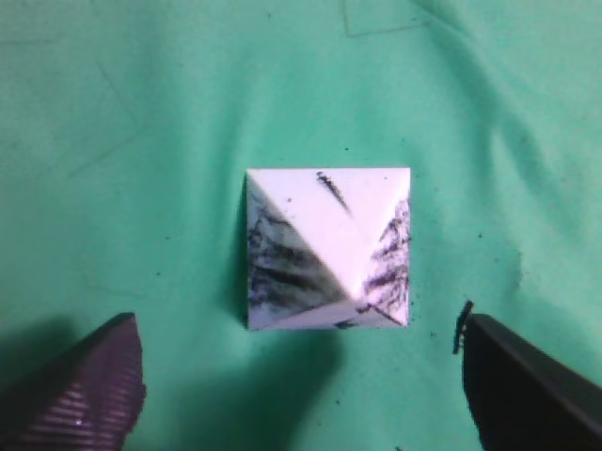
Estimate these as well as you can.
<question>The spot at x=105, y=388 vs the spot at x=480, y=254: is the first one farther from the camera?
Options: Yes | No</question>
<answer>No</answer>
<question>Tell me the distance between the camera and the spot at x=147, y=235.
Options: 0.079m | 0.145m</question>
<answer>0.145m</answer>
<question>distance camera the spot at x=422, y=405
Options: 0.088m | 0.150m</question>
<answer>0.150m</answer>
<question>What's the camera depth reading for the spot at x=490, y=132?
Options: 0.147m | 0.080m | 0.044m</question>
<answer>0.147m</answer>
<question>Estimate depth: the spot at x=257, y=160.
Options: 0.145m | 0.276m | 0.525m</question>
<answer>0.145m</answer>
<question>What's the depth to the spot at x=421, y=171?
Options: 0.147m | 0.104m</question>
<answer>0.147m</answer>
<question>Measure how far the spot at x=421, y=171 and the spot at x=257, y=160 are from each other.
Options: 0.029m | 0.052m | 0.167m | 0.093m</question>
<answer>0.052m</answer>
